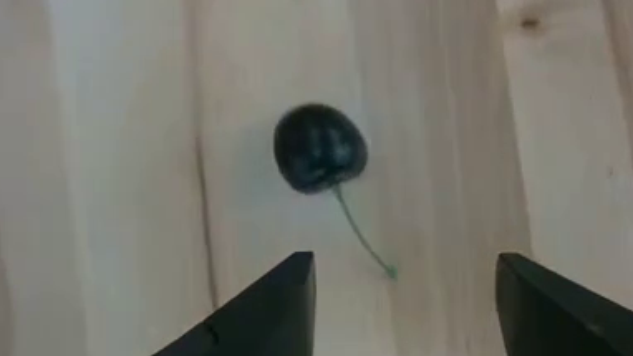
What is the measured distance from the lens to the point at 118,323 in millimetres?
163

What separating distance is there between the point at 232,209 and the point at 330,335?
1.83 inches

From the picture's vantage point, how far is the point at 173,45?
0.542 feet

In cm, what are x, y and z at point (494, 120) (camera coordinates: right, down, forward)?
(5.2, -1.7, 15.4)

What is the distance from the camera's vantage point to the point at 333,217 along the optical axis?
15.8cm

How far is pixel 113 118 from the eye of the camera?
0.545 ft

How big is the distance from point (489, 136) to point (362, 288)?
58mm

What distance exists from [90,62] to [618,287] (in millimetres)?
169

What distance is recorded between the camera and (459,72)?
156mm

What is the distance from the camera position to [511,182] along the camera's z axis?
0.15m

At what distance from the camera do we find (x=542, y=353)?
8.3 cm

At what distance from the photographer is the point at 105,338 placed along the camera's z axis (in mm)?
163

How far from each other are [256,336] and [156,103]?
0.363ft

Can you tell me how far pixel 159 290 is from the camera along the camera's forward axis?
163 millimetres

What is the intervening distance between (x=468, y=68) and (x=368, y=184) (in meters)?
0.04

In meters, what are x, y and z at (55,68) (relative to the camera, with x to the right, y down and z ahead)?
(-0.077, -0.033, 0.169)

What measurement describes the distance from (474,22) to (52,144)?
0.13 metres

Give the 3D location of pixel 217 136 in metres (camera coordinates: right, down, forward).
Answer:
(-0.028, -0.012, 0.163)
